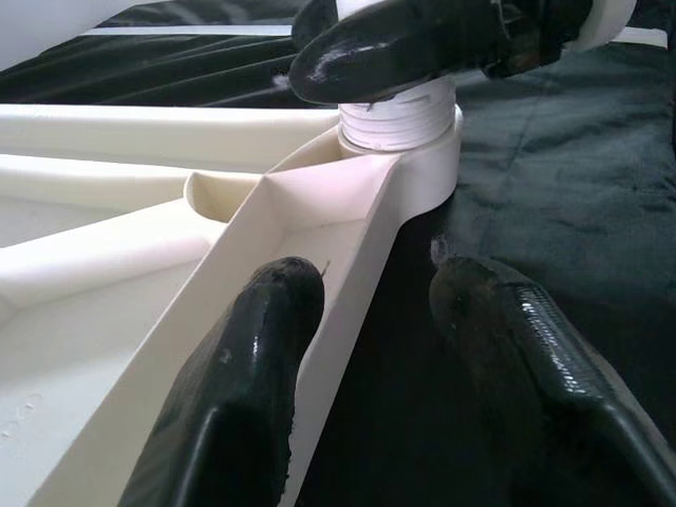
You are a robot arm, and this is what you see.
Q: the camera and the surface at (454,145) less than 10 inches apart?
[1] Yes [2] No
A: 1
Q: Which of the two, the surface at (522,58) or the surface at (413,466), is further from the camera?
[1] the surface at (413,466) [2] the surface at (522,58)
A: 2
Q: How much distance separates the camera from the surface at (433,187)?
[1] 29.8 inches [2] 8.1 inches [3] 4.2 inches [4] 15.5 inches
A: 2
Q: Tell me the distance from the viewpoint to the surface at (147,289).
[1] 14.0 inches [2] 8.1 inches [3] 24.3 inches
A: 2
